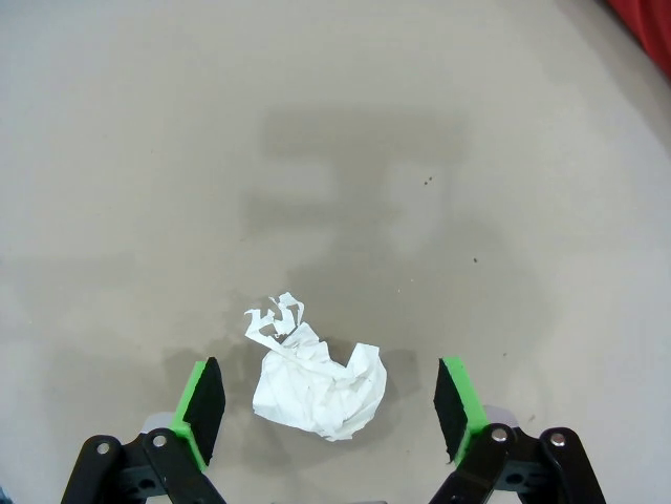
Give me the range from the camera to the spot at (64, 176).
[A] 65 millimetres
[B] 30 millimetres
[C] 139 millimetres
C
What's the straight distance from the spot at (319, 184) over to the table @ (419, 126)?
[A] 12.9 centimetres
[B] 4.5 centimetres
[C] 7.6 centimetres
B
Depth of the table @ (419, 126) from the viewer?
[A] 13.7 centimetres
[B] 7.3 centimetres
A
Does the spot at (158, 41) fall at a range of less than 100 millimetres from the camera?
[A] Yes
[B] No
B
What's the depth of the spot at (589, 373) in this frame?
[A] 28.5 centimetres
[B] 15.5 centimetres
B
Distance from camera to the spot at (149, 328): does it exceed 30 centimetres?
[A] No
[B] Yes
A
